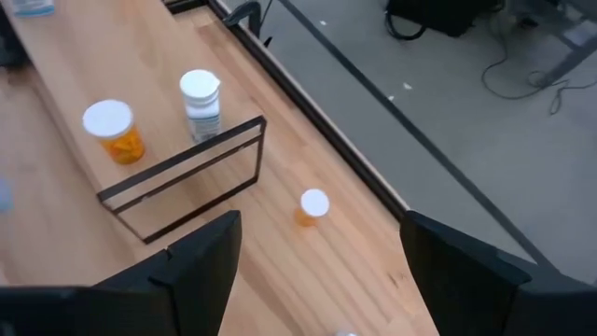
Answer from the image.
Counting pixel rows from the top of the image, which of the white bottle @ (200, 83) or the round white cap @ (313, 199) has the higher row index?
Answer: the round white cap
If the round white cap @ (313, 199) is pushed straight away from the white bottle @ (200, 83), which way does the round white cap @ (313, 199) slide in the image, right or left?
Answer: right
If the white bottle @ (200, 83) were put where the round white cap @ (313, 199) is and the round white cap @ (313, 199) where the white bottle @ (200, 83) is, would the round white cap @ (313, 199) be moving away from the camera?
Answer: no
If the white bottle @ (200, 83) were nudged slightly to the right from the camera's view, would the white bottle @ (200, 83) and the round white cap @ (313, 199) end up closer together or further apart?
Answer: closer together
If the white bottle @ (200, 83) were moved to exactly where the round white cap @ (313, 199) is, would it look bigger in the photo?
Answer: no
If this image were a map with north pointing up, which of the round white cap @ (313, 199) or the white bottle @ (200, 83) would lie further north?
Answer: the white bottle
